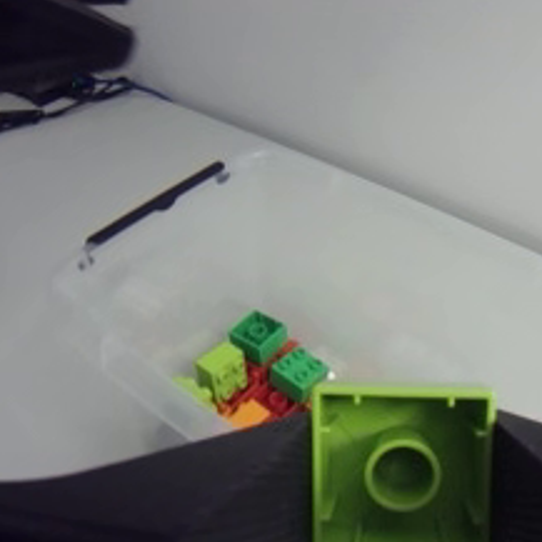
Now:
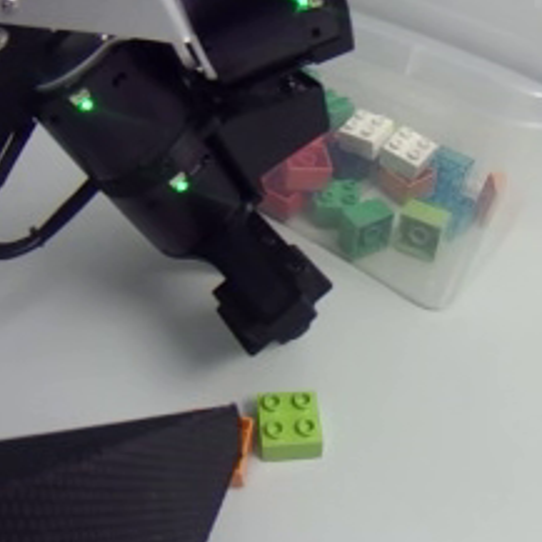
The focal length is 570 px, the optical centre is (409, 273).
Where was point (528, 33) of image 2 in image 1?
[528, 317]
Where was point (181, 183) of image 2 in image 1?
out of view
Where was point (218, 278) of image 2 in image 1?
out of view
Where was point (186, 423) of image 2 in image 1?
on the gripper
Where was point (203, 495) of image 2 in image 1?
on the gripper
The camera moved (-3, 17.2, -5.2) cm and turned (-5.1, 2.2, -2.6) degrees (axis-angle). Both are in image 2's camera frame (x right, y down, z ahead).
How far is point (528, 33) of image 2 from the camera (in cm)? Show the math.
Same point in image 1: (528, 317)
Lens distortion: too large to triangulate
Depth by eye ≈ 37.9 cm
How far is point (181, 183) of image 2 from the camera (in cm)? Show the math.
Same point in image 1: out of view, so can't triangulate
Depth by eye ≈ 21.5 cm
